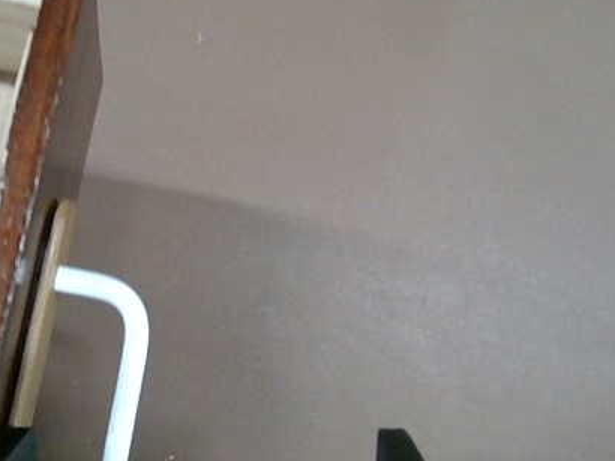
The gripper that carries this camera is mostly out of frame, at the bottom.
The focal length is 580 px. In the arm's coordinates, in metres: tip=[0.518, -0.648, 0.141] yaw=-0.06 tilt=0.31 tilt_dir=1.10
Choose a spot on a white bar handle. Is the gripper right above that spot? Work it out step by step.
White bar handle: at (117, 442)
Where the gripper would land: (189, 410)
Offset right in the picture ~ -0.025 m
Offset up in the picture ~ 0.004 m
Picture right, in the arm's axes = (cos(yaw), sin(yaw)) = (cos(-0.06), sin(-0.06)) = (0.998, -0.060)
Picture up, in the arm's axes = (-sin(yaw), cos(yaw)) = (0.060, 0.998)
Move = offset right * picture right + offset up * picture up = -0.025 * (0.998, -0.060) + 0.004 * (0.060, 0.998) = (-0.025, 0.005) m
Target = tip + move = (0.518, -0.648) + (-0.025, 0.005) = (0.493, -0.643) m
Distance to move = sqrt((-0.025)**2 + 0.005**2) = 0.025 m
Lined up (within 0.02 m)? 0.025 >= 0.02, so no
